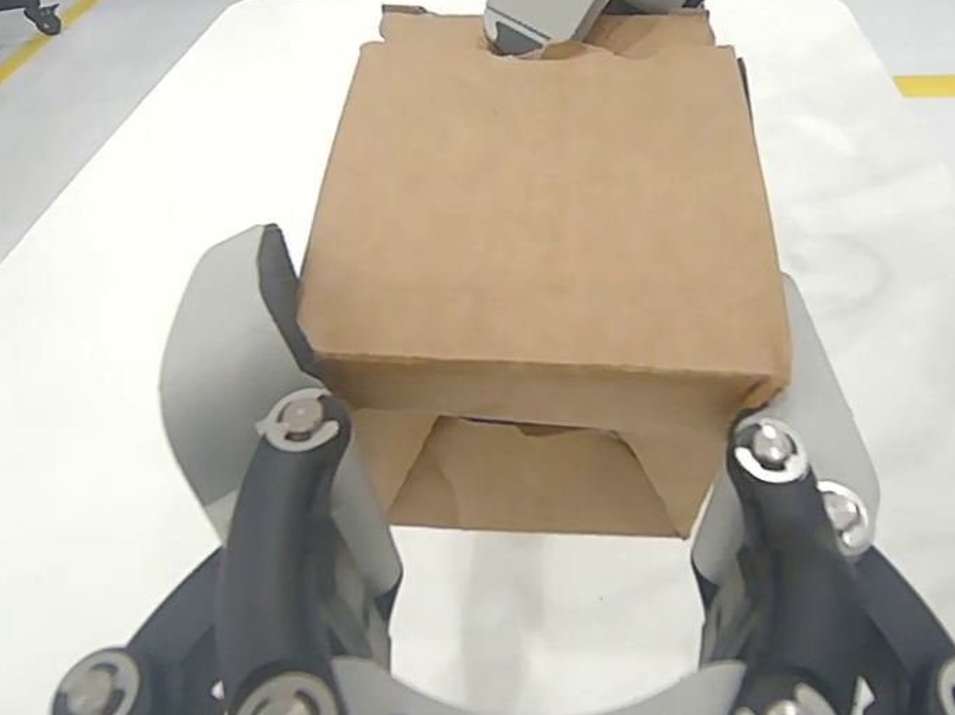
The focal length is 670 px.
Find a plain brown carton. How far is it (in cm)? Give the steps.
Pixel: (546, 295)
Edges: (306, 267), (779, 276)
Size in the image = √((779 - 306)² + (276 - 267)²) = 473 px
Real size ≈ 8.1 cm
Depth = focal length · real size / size in the image = 670 · 8.1 / 473 = 11.5 cm
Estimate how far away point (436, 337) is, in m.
0.108
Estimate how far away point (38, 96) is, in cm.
183.0
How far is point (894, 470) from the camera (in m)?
0.286
